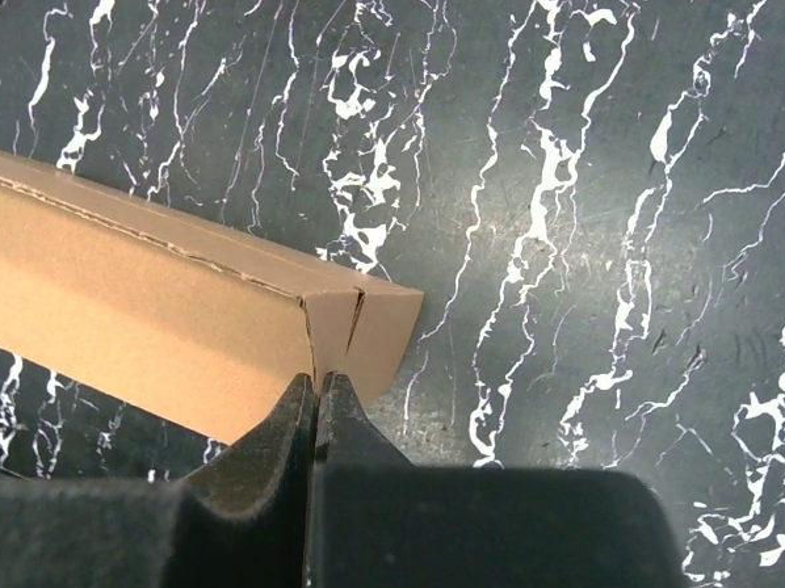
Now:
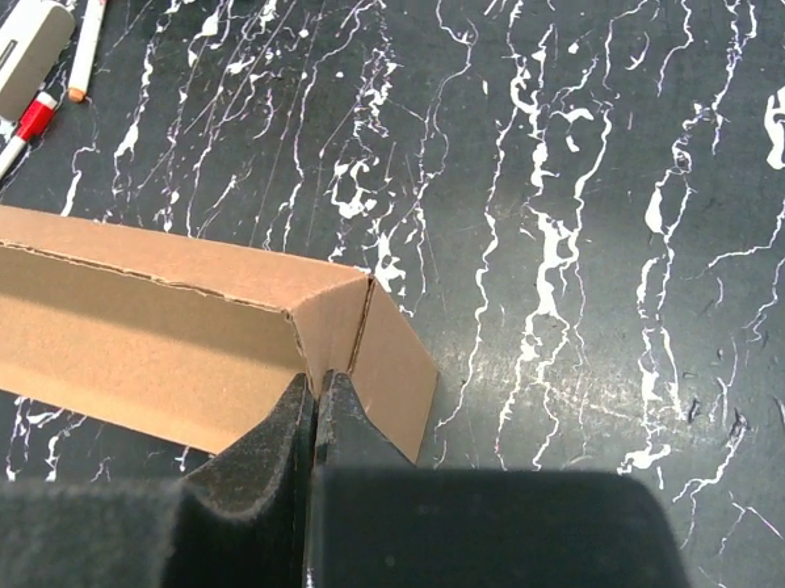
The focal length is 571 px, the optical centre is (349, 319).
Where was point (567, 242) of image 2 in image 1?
[567, 163]
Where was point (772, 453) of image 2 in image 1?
[721, 384]
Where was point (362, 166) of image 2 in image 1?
[362, 58]
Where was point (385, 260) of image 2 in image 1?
[380, 168]
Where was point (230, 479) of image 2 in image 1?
on the gripper
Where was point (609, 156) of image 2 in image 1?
[626, 70]
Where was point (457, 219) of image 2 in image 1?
[458, 129]
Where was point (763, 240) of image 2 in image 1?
[763, 178]
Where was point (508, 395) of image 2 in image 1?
[490, 314]
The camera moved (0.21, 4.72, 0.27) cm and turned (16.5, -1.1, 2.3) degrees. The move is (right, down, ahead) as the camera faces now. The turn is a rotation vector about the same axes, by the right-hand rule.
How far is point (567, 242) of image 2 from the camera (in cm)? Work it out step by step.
Same point in image 1: (567, 163)
Lens distortion: small
Corrected for the turn = (567, 163) rotated by (-16.5, 1.1, -2.3) degrees = (568, 322)
Disparity in y = 322 - 242 = 80 px
Pixels from centre = 322 - 319 = 3 px
Depth = (focal length * move down - pixels from centre * move ahead) / disparity = (571 * 4.72 - 3 * 0.27) / 80 = (2695.12 - 0.81) / 80 = 2694.31 / 80 = 33.7 cm
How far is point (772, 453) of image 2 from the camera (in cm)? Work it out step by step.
Same point in image 1: (721, 384)
Lens distortion: small
Corrected for the turn = (721, 384) rotated by (-16.5, 1.1, -2.3) degrees = (772, 546)
Disparity in y = 546 - 453 = 93 px
Pixels from centre = 546 - 319 = 227 px
Depth = (focal length * move down - pixels from centre * move ahead) / disparity = (571 * 4.72 - 227 * 0.27) / 93 = (2695.12 - 61.29) / 93 = 2633.83 / 93 = 28.3 cm
